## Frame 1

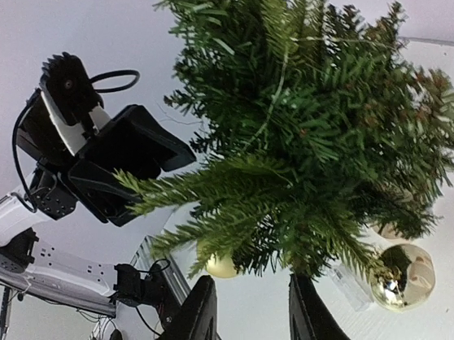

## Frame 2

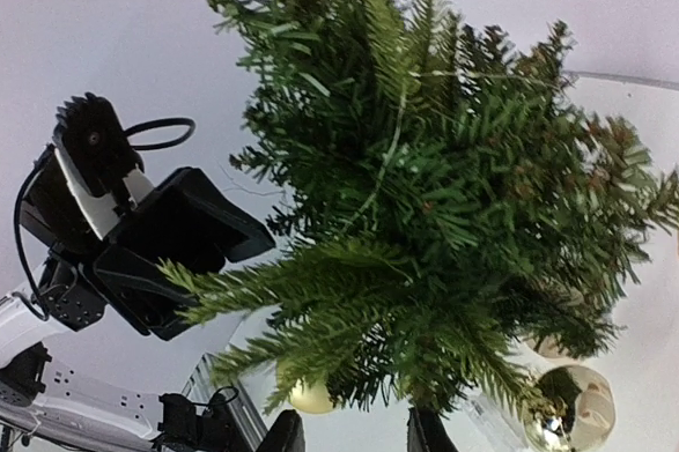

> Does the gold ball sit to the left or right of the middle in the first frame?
Right.
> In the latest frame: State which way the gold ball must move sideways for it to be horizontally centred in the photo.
Left.
